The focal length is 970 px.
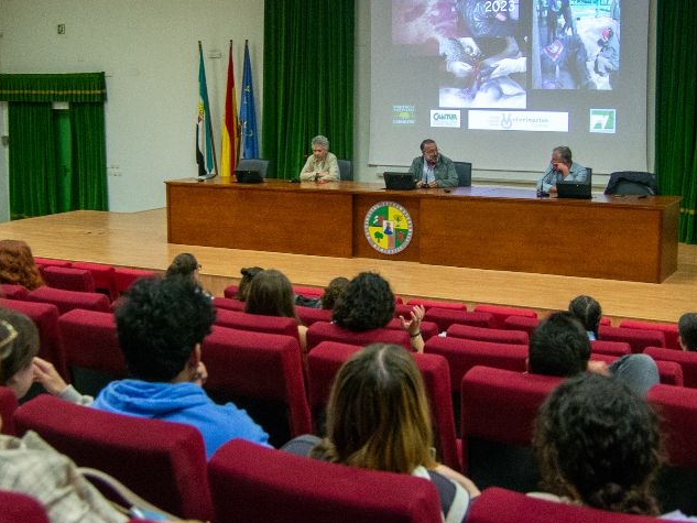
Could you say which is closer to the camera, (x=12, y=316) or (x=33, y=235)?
(x=12, y=316)

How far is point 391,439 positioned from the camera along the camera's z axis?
181 centimetres

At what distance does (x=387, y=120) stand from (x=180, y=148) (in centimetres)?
311

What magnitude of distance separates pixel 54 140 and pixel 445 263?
7551mm

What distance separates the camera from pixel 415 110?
34.8 ft

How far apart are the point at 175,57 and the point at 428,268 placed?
19.2ft

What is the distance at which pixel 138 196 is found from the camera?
1299 centimetres

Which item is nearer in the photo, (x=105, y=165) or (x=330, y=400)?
(x=330, y=400)

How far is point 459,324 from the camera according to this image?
4.74m

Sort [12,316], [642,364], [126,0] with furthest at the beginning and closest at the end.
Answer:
[126,0]
[642,364]
[12,316]

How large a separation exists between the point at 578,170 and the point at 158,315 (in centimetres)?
653

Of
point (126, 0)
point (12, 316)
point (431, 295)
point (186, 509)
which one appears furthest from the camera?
point (126, 0)

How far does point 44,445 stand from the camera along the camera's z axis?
151cm

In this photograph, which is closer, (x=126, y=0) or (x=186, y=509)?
(x=186, y=509)

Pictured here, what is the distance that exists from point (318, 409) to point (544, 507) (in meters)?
1.68

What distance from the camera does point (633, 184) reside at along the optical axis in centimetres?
820

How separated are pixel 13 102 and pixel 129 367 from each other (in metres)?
12.5

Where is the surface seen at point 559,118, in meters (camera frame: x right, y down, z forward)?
(2.14, -1.45, 9.85)

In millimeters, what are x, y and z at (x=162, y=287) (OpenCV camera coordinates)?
(-410, 58, 2123)

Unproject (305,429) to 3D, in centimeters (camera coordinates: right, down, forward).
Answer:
(-13, 51, 295)

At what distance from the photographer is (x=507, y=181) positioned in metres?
10.3

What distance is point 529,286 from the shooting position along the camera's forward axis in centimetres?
726

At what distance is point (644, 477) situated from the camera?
164cm
